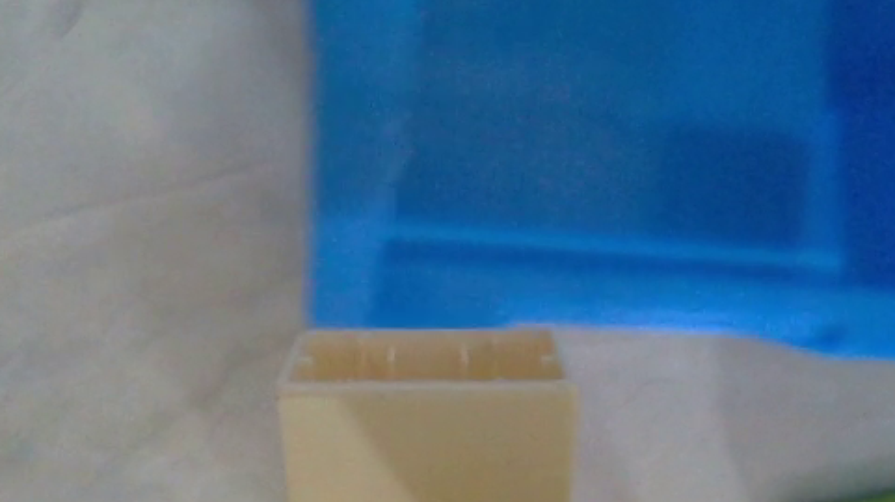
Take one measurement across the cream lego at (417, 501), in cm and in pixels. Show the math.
Actual size ~ 3.1 cm
Edge pixels: (287, 501), (570, 501)
Apparent size = 570 - 287 = 283 px
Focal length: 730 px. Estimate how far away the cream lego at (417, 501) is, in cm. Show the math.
Depth = focal length * actual size / apparent size = 730 * 3.1 / 283 = 8.0 cm
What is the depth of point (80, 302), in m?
0.186
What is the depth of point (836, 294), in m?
0.154
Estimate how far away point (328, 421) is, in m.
0.079
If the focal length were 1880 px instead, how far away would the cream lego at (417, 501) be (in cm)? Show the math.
Depth = focal length * actual size / apparent size = 1880 * 3.1 / 283 = 20.6 cm
